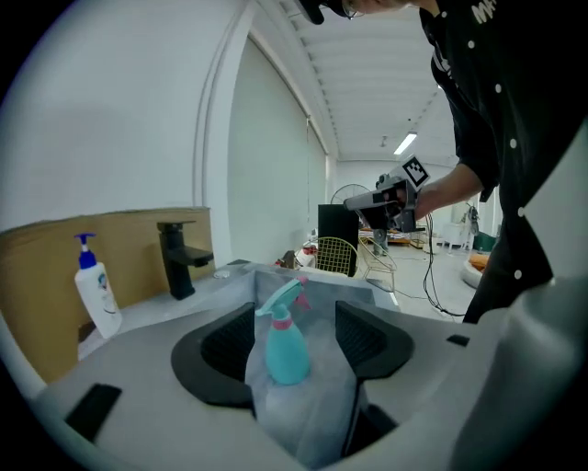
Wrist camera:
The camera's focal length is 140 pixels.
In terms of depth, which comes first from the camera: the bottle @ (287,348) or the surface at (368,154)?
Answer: bottle @ (287,348)
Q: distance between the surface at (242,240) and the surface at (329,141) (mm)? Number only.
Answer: 3461
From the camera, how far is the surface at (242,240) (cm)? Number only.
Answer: 82.6
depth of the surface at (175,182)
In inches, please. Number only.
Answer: 12.9
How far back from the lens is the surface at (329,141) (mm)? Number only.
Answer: 3041
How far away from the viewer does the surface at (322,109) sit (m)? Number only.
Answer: 2.008
